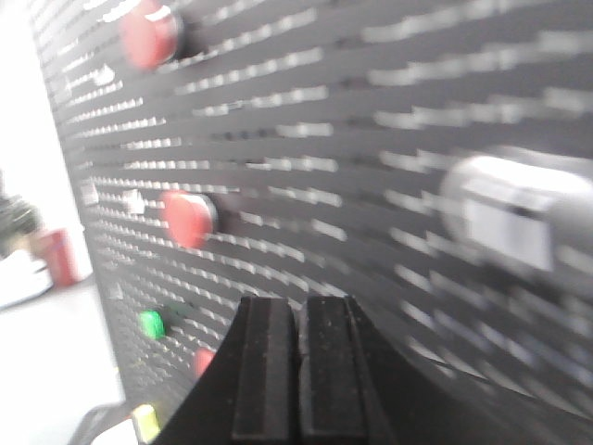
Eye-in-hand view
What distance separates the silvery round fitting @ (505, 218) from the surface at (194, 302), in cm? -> 27.8
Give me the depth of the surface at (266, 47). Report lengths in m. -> 0.231
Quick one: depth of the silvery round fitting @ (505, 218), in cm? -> 16.7
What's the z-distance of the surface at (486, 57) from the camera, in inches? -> 6.1
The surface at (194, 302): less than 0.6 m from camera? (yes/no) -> Yes
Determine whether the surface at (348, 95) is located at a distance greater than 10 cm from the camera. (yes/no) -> Yes
